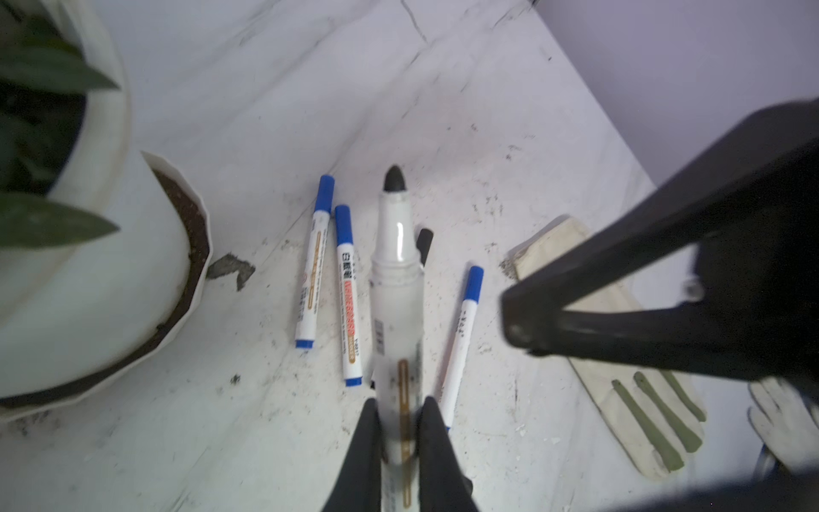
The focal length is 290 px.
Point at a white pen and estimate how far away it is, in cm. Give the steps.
Location: (311, 281)
Edges: (303, 348), (325, 175)
Size in pixels = sqrt((325 - 303)**2 + (348 - 175)**2) = 174 px
Real size ~ 13.6 cm
Depth = focal length * real size / size in pixels = 290 * 13.6 / 174 = 22.7 cm
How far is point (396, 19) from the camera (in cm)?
37.1
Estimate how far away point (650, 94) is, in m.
0.462
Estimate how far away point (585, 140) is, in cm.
43.1
